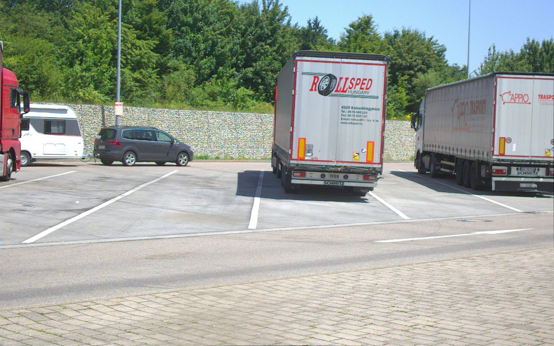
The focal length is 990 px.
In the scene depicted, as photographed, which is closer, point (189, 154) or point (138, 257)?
point (138, 257)

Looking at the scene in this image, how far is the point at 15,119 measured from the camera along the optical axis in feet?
95.8

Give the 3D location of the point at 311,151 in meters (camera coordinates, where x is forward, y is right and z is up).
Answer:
(26.66, 0.98, 0.48)

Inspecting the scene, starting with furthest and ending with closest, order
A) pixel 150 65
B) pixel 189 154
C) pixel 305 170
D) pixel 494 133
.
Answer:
pixel 150 65 → pixel 189 154 → pixel 494 133 → pixel 305 170

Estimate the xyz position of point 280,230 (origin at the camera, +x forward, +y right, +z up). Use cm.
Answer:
(1898, 10, -117)

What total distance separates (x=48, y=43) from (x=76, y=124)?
37.7ft

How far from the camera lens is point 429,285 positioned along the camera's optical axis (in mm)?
10275

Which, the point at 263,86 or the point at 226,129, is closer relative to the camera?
the point at 226,129

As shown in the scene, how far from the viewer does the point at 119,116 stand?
48810mm

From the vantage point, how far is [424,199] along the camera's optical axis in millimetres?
28942

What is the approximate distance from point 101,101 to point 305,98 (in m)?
23.5

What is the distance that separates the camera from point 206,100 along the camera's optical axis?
55.6 metres

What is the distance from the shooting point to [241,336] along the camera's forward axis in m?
7.47

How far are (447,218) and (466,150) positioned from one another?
14.9 metres

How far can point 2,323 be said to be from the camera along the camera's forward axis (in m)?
7.56

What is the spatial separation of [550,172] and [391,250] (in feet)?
61.8

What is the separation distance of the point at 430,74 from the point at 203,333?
63.0 metres

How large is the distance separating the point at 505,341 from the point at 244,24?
52.8 m

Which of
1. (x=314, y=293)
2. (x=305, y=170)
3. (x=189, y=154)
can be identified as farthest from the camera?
(x=189, y=154)

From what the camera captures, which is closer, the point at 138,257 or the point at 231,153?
the point at 138,257

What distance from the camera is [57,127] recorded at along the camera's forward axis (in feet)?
130

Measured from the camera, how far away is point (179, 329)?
7661mm

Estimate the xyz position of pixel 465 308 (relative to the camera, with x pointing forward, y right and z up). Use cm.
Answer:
(890, 172, -125)
